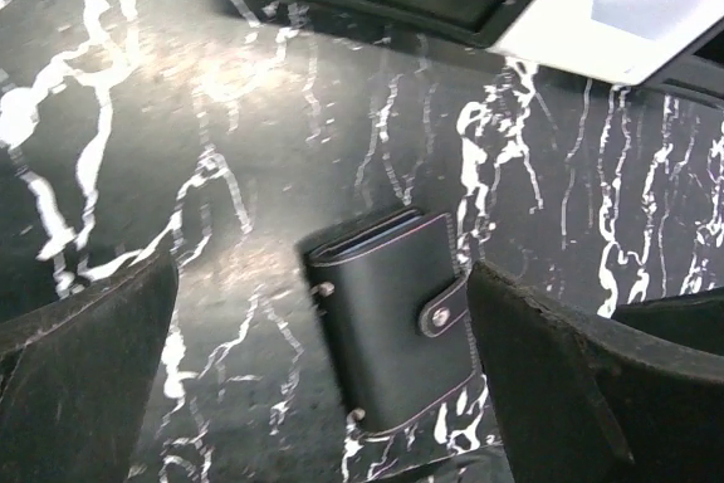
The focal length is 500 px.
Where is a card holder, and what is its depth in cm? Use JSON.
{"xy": [389, 279], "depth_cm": 23.6}
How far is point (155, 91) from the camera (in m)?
0.195
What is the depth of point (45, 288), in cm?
18.5
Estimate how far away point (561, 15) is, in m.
0.227
